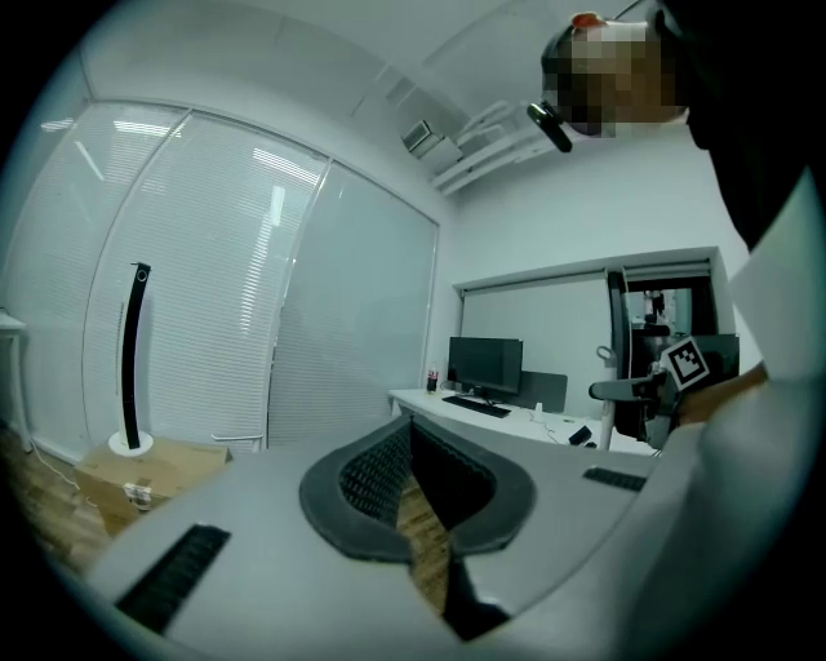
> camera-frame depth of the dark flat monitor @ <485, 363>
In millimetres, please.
1324 millimetres.
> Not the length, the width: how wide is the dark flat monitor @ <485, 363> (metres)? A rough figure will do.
Something like 0.36 metres.
